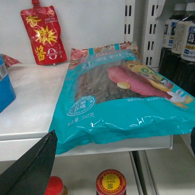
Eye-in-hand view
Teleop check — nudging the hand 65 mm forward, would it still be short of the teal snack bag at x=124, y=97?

Yes

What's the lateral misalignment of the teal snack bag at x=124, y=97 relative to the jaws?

Something like 15 mm to the right.

